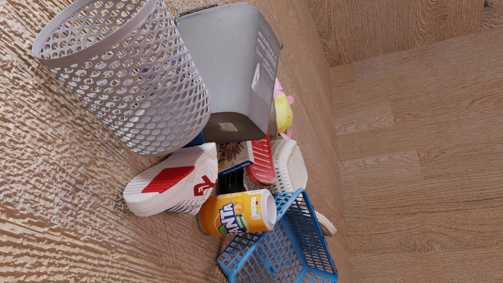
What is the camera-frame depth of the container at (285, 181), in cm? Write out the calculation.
Edge pixels: (271, 140), (305, 208)
Actual size parallel to the image plane ≈ 20.3 cm
Size in pixels = √((305 − 271)² + (208 − 140)²) = 76 px
Focal length ≈ 360 px
Depth = focal length × actual size ÷ size in pixels = 360 × 20.3 ÷ 76 = 96.2 cm
